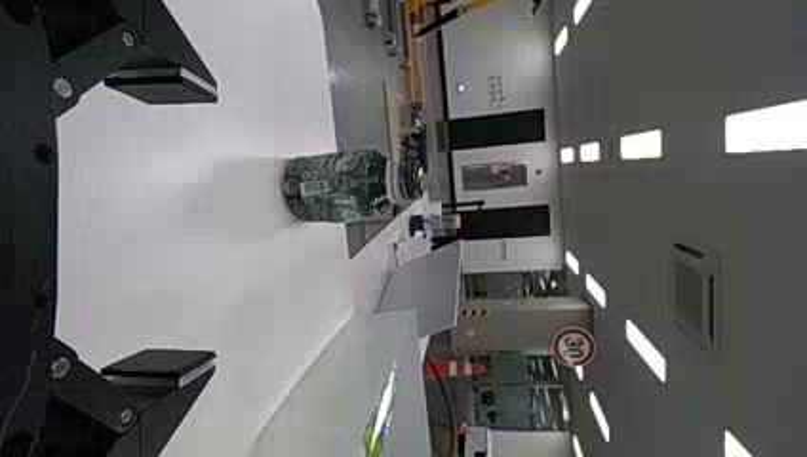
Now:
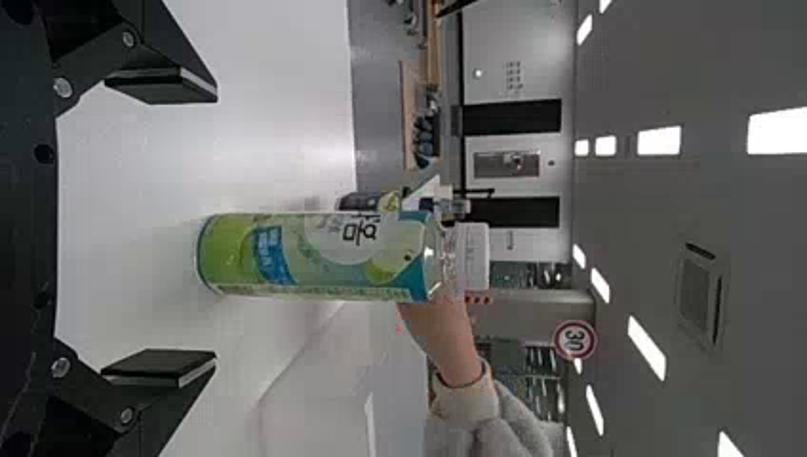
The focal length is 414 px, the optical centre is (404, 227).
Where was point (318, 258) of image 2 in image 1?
moved
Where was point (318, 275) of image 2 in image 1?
moved
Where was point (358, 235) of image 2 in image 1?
moved
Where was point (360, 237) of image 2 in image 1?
moved
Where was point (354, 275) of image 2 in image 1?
moved
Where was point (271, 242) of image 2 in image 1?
moved
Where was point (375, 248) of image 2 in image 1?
moved
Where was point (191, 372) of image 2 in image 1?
on the gripper
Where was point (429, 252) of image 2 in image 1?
moved
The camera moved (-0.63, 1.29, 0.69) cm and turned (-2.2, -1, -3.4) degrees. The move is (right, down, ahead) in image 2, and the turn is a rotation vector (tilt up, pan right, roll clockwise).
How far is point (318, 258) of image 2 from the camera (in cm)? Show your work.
Match in image 1: it moved, so can't triangulate
Estimated depth ≈ 25.4 cm
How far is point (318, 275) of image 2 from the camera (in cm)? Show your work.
Match in image 1: it moved, so can't triangulate
Estimated depth ≈ 25.7 cm
